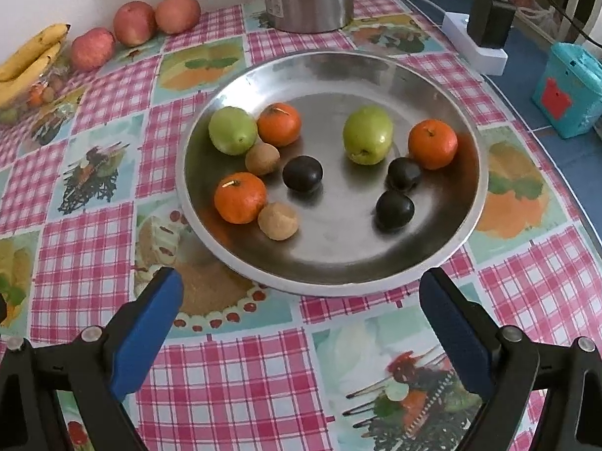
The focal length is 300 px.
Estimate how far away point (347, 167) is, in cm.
23.7
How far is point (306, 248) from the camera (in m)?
0.202
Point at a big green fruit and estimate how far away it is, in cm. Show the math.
Location: (367, 133)
Opposite edges: (342, 133), (392, 136)
Size in pixels = √((392 − 342)² + (136 − 133)²) = 50 px
Physical size ≈ 3.7 cm
Distance = focal length × physical size ÷ size in pixels = 300 × 3.7 ÷ 50 = 22.2 cm
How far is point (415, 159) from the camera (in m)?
0.219
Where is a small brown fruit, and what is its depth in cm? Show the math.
Location: (263, 157)
Opposite edges: (247, 153), (277, 165)
Size in pixels = √((277 − 247)² + (165 − 153)²) = 32 px
Physical size ≈ 2.5 cm
Distance = focal length × physical size ÷ size in pixels = 300 × 2.5 ÷ 32 = 23.4 cm
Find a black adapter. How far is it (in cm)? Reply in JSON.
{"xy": [491, 17], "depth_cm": 24.9}
